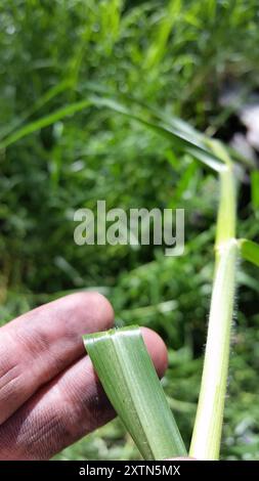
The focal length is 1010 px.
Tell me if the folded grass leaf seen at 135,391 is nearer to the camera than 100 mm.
No.

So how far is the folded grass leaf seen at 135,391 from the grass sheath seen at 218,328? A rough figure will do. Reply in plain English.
Just about 36 mm.

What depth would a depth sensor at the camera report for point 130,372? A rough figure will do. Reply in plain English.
Close to 318 mm.

